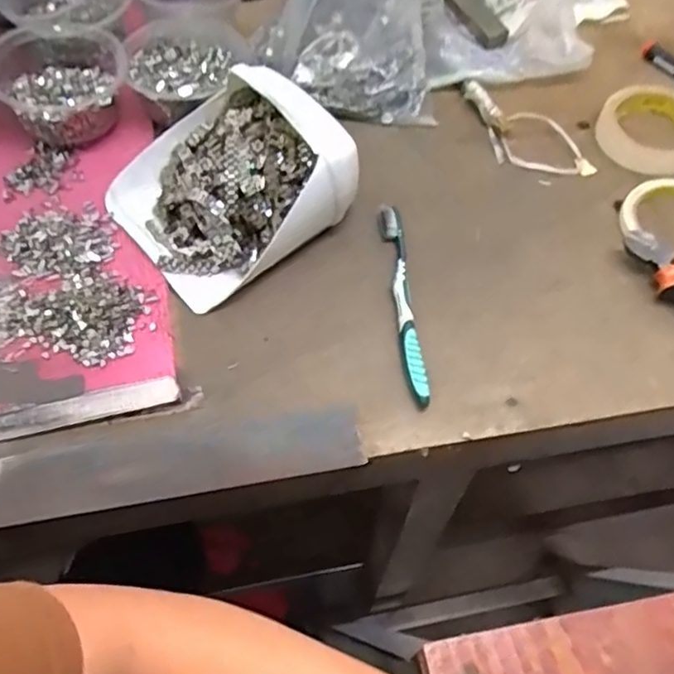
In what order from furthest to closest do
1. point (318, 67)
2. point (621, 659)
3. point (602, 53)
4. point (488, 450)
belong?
point (602, 53)
point (318, 67)
point (488, 450)
point (621, 659)

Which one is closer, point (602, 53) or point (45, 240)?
point (45, 240)

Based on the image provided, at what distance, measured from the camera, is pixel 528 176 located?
1.982 ft

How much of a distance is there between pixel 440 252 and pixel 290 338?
0.475 feet

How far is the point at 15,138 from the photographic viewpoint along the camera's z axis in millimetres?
574

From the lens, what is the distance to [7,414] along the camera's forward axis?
457 millimetres

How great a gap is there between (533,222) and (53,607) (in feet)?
1.523

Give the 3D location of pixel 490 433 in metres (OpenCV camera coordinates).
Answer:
(0.110, 0.069, 0.475)

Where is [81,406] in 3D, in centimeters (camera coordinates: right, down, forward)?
(-18.1, 5.0, 46.1)

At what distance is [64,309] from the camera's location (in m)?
0.494

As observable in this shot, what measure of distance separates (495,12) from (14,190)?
1.678 ft

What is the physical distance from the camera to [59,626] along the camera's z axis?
11.51 inches

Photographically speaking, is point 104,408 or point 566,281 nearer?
point 104,408

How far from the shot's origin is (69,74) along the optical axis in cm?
58.7

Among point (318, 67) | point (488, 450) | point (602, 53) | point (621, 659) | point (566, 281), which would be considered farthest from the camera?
point (602, 53)

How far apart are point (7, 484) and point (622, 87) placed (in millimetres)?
634

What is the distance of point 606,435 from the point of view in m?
0.509

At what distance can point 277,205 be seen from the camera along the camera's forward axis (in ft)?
1.736

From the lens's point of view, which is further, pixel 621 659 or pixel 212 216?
pixel 212 216

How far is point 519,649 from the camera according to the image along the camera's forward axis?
1.400ft

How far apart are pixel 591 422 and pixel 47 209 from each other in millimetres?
468

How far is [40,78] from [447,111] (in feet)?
1.214

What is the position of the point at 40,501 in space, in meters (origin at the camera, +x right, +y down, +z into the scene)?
(-0.198, 0.110, 0.431)
